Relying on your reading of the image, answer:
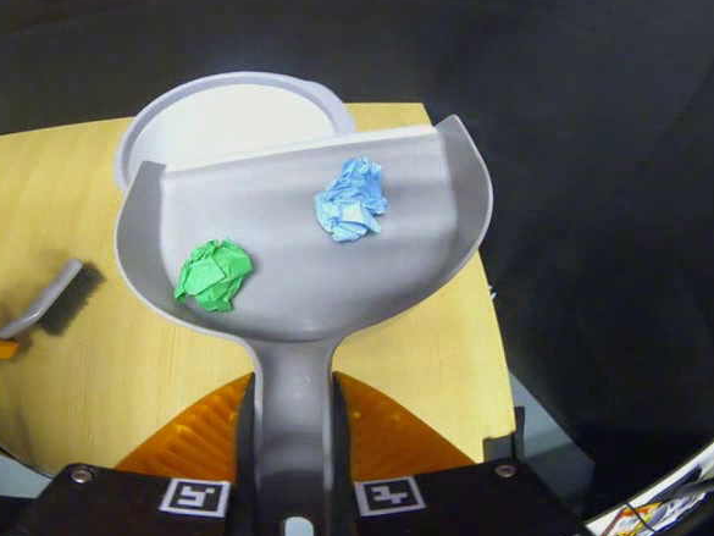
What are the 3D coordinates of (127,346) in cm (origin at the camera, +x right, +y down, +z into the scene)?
(-28.9, 12.7, 43.9)

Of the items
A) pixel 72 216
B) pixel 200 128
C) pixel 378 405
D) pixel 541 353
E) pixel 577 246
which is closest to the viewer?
pixel 378 405

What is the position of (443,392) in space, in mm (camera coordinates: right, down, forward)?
(111, 175, 457)

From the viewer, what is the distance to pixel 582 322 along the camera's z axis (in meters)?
0.891

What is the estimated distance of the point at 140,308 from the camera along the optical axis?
0.465 metres

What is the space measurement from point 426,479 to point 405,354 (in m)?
0.399

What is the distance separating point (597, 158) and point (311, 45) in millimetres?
587

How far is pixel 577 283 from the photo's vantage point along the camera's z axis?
86.4 cm

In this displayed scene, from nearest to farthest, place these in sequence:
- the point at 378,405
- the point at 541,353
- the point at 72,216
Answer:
1. the point at 378,405
2. the point at 72,216
3. the point at 541,353

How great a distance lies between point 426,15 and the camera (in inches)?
18.77

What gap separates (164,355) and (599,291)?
888 mm

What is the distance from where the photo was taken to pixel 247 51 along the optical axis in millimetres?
521

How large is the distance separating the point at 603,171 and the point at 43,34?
1063 millimetres

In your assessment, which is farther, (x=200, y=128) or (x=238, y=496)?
(x=200, y=128)

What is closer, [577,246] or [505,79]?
[505,79]

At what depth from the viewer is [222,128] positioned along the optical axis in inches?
15.58

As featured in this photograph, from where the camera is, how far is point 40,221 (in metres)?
0.496

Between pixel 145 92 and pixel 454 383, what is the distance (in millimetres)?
741

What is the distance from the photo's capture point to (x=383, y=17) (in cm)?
47.8

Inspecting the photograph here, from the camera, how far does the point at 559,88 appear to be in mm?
585

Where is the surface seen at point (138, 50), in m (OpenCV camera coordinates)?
(-0.347, -0.397, 0.471)

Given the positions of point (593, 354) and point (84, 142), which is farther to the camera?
point (593, 354)

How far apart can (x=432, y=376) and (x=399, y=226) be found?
33.8cm
